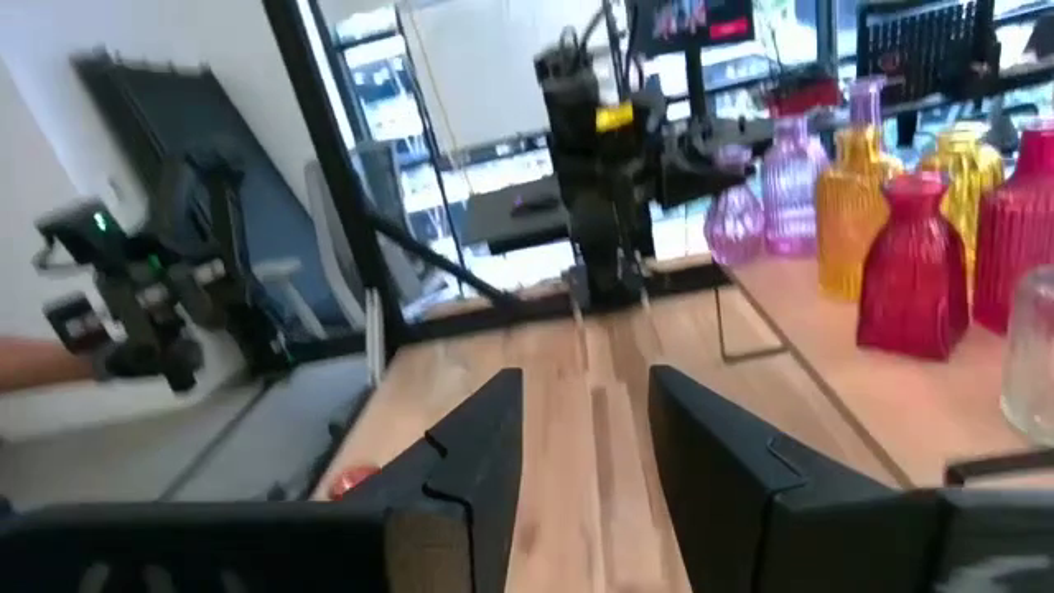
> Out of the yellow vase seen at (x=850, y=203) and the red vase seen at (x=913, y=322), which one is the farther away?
That's the yellow vase.
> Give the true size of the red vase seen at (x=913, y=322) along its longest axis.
Estimated 11.3 centimeters.
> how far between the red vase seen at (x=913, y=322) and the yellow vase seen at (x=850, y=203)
approx 10.9 centimeters
